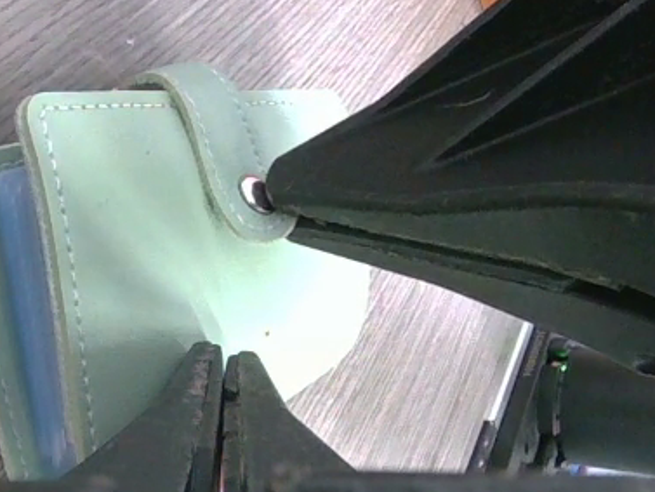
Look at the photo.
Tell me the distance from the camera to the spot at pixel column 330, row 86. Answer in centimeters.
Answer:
Its depth is about 23.0 cm.
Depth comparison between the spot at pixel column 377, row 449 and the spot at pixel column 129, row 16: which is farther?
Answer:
The spot at pixel column 377, row 449 is further.
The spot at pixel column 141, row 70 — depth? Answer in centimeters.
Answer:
Looks like 15.9 cm.
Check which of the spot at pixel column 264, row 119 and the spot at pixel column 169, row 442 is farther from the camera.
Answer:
That would be the spot at pixel column 264, row 119.
